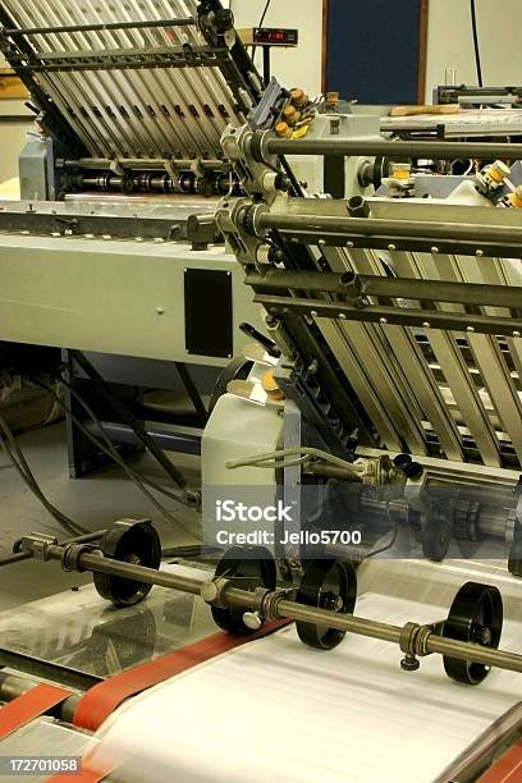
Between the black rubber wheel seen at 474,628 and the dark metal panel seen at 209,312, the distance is 0.83 metres.
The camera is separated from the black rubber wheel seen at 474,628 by 1.74 metres.
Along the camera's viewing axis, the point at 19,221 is 2.78 metres out.
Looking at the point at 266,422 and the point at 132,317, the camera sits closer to the point at 266,422.
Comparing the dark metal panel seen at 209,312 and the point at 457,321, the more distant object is the dark metal panel seen at 209,312.
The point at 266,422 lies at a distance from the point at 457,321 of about 0.30 metres.
